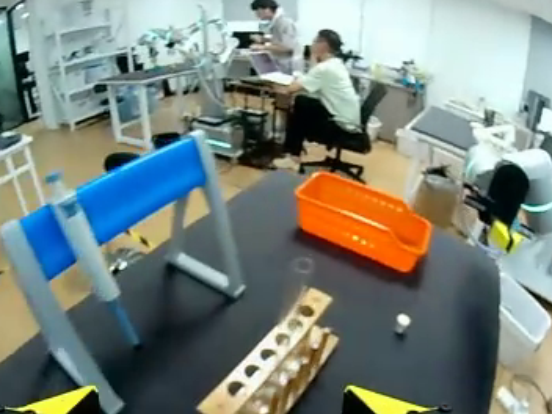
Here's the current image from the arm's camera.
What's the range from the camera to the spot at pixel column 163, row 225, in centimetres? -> The spot at pixel column 163, row 225 sits about 205.9 centimetres away.
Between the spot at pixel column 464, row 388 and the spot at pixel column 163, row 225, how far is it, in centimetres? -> Around 194.6 centimetres.
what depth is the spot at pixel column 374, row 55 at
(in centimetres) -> Estimated at 483.5 centimetres.
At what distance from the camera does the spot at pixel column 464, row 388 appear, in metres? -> It's roughly 0.424 metres from the lens.
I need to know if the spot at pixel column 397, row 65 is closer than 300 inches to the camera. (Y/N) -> Y
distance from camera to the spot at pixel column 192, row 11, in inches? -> That's 208.8 inches.
